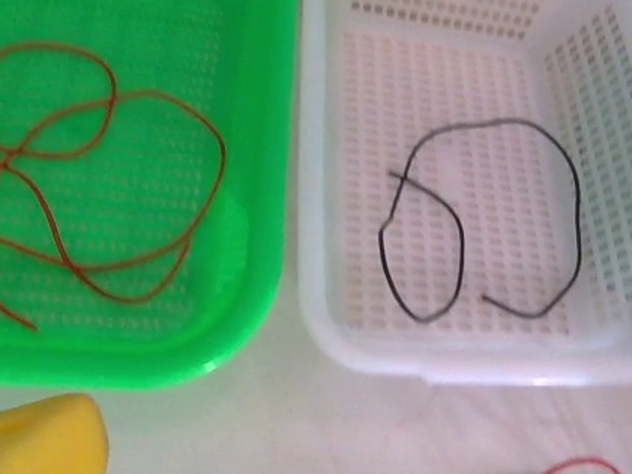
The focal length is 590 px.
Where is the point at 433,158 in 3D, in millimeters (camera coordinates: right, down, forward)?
(93, -62, 458)

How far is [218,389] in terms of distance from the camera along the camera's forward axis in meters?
0.372

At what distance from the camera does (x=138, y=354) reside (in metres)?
0.284

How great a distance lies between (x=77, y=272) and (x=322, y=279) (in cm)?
16.6

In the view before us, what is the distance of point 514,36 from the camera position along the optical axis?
0.511 meters

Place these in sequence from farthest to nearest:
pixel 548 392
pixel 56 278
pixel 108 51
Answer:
pixel 108 51
pixel 548 392
pixel 56 278

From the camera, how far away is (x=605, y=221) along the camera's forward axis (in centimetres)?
42.1

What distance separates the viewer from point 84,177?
402 millimetres

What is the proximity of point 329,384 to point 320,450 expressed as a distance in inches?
1.57

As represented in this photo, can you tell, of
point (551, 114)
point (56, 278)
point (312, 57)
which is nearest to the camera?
point (312, 57)

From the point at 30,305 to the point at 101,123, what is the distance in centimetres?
13.1

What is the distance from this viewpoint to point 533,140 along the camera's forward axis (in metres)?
0.484

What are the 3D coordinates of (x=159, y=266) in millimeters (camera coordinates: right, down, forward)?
(-99, 18, 388)

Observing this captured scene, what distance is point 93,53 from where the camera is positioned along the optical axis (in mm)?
437

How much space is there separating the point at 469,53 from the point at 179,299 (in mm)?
326

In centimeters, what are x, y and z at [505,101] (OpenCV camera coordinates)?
(16.4, -11.8, 49.5)

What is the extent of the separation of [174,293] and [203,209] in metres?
0.060

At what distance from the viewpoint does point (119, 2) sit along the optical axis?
0.460 meters

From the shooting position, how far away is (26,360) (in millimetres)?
271

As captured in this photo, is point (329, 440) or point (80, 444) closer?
point (80, 444)

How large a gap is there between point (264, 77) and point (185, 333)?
164 millimetres

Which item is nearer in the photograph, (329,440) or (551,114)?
(329,440)

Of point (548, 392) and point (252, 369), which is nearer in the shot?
point (252, 369)
